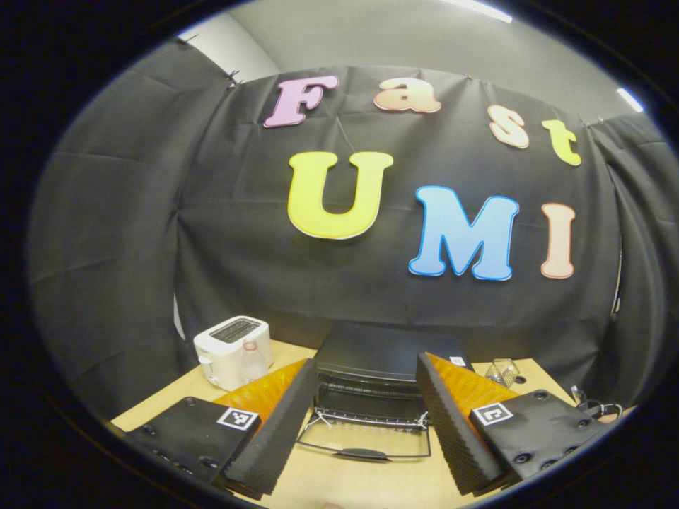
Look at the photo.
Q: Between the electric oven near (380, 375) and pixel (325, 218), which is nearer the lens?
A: The electric oven near (380, 375) is closest.
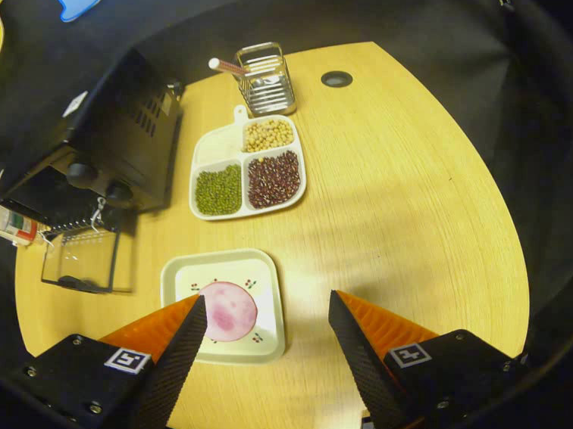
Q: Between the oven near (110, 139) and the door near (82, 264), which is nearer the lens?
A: The oven is closest.
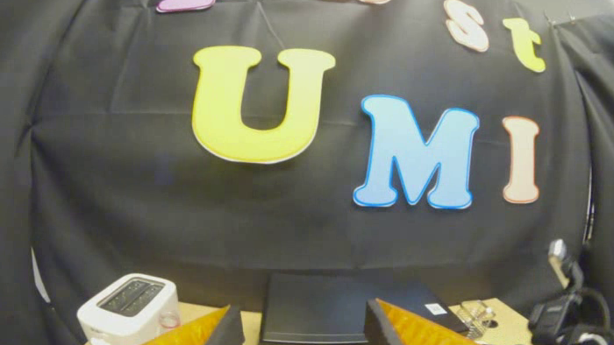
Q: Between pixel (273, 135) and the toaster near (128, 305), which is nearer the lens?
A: The toaster near (128, 305) is closest.
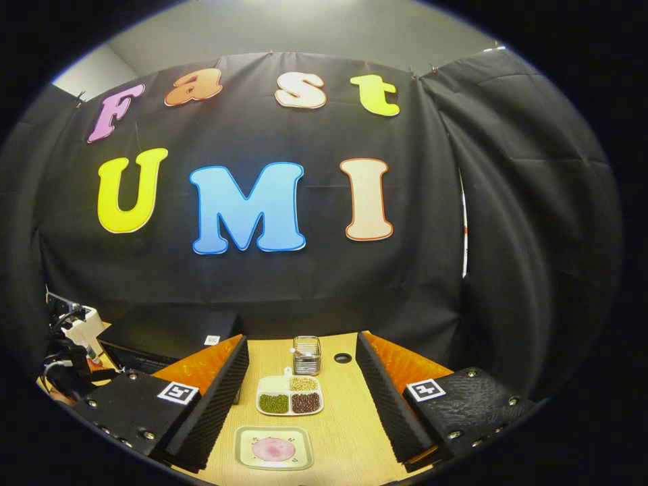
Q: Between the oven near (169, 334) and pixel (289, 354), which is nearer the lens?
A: The oven near (169, 334) is closest.
